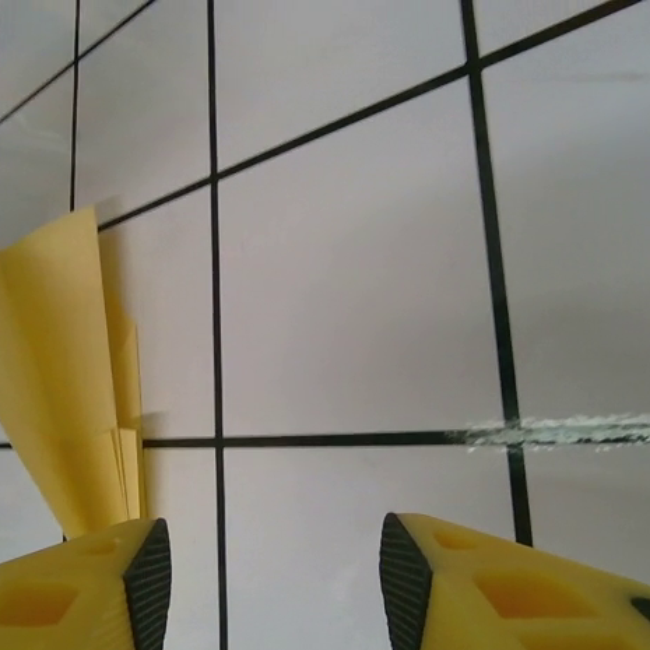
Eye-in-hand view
How much does the wrist need to advance for the fingertips to be even with the paper plane at pixel x=55, y=371, in centimetres?
About 15.0 centimetres.
Is the paper plane at pixel x=55, y=371 located at the right of the gripper, in this picture? (Y/N)
N.
